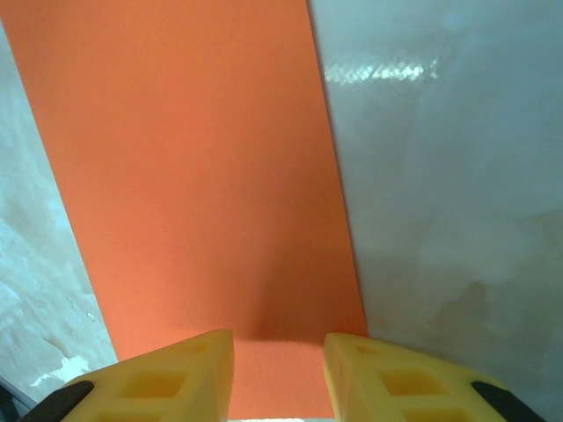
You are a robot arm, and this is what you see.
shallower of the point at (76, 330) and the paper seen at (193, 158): paper seen at (193, 158)
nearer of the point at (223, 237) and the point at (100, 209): point at (223, 237)
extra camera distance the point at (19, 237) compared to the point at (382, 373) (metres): 0.095
